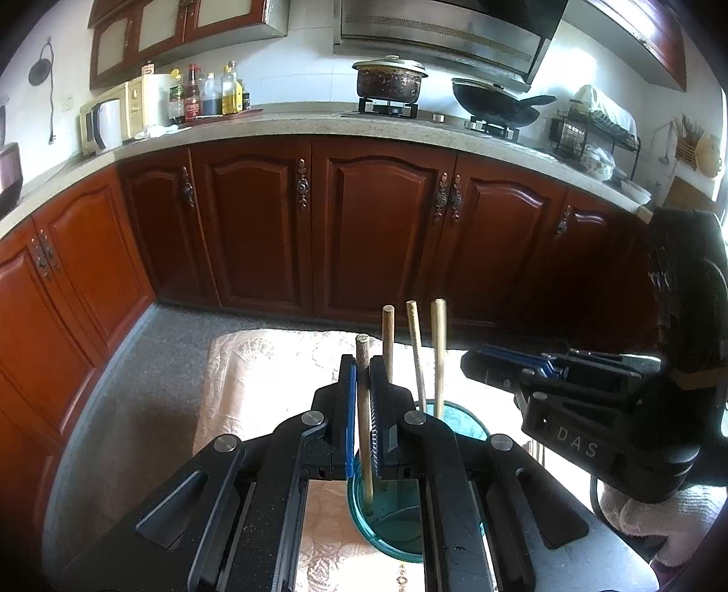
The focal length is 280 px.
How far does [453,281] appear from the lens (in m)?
0.923

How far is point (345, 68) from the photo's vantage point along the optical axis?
0.916 meters

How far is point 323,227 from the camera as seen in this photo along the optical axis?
825mm

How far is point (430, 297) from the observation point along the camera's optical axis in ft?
3.197

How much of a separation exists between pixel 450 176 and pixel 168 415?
1.182m

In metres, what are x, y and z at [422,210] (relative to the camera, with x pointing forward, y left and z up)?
(0.774, -0.182, 0.253)

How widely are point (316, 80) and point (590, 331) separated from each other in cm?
165.3

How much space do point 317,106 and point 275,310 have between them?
34.64 inches

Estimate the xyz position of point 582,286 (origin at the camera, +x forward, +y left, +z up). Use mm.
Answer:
(876, -903, 47)

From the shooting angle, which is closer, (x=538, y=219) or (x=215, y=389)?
(x=215, y=389)

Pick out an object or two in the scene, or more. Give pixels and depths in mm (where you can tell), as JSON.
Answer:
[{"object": "pale patterned tablecloth", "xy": [255, 386], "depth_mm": 301}, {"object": "wok", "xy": [496, 103], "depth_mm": 664}, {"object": "pot", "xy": [388, 79], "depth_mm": 663}, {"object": "teal glass jar", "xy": [386, 527]}, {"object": "stone counter", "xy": [272, 124], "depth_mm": 616}]

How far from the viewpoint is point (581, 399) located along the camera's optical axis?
0.084 meters

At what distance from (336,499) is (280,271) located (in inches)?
31.71

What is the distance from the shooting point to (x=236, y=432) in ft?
0.872

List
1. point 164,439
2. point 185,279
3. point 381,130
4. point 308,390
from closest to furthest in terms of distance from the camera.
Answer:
1. point 308,390
2. point 381,130
3. point 164,439
4. point 185,279

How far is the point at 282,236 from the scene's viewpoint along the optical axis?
852 mm

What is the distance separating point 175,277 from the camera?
0.984 m

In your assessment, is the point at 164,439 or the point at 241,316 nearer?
the point at 164,439
